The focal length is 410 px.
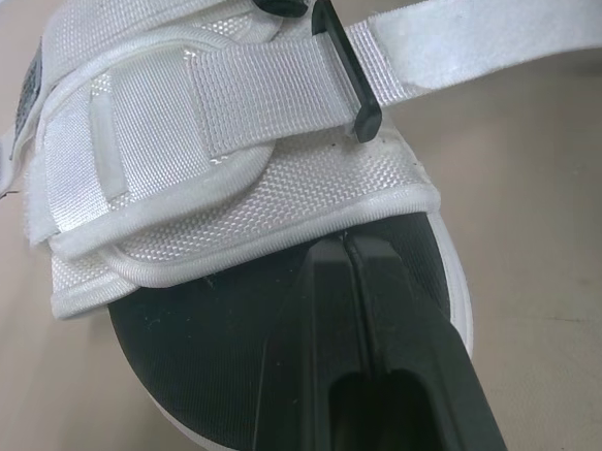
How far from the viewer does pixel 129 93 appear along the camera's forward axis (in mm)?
104

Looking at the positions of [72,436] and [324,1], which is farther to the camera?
[72,436]

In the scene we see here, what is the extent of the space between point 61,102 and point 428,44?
99 mm

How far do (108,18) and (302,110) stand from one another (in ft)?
0.188

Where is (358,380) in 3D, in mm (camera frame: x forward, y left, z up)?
(58, -8, -22)

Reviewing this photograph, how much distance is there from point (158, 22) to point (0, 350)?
15.4cm

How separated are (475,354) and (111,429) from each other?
0.366ft

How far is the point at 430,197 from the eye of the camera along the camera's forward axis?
99mm

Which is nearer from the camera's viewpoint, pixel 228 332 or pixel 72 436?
pixel 228 332

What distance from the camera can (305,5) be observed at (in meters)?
0.101

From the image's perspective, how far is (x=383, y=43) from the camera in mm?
91

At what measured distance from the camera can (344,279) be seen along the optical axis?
0.221ft

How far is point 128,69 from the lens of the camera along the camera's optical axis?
101 mm

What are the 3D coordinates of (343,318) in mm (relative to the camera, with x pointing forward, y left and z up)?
(61, -6, -14)

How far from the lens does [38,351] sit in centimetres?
16.0

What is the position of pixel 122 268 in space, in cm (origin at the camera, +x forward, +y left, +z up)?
(10.1, 4.4, -1.1)

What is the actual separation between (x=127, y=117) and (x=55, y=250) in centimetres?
3.8

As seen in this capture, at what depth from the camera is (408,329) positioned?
0.060m

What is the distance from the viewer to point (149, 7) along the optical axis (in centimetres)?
10.1

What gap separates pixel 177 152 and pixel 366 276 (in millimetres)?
53

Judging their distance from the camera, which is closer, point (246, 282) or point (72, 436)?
point (246, 282)
